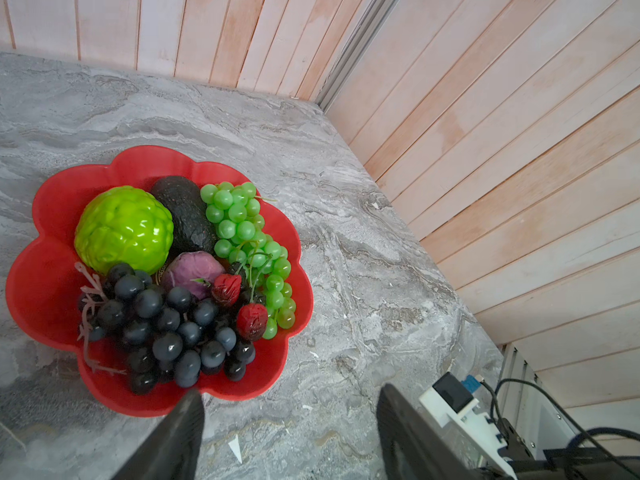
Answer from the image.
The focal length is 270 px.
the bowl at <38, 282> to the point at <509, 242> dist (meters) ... 0.746
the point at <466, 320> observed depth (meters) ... 0.586
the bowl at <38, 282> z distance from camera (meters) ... 0.167
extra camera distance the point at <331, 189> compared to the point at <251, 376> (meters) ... 0.321
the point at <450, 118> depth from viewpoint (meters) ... 0.635
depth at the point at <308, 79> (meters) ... 0.701
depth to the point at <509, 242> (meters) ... 0.619
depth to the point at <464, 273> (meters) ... 0.677
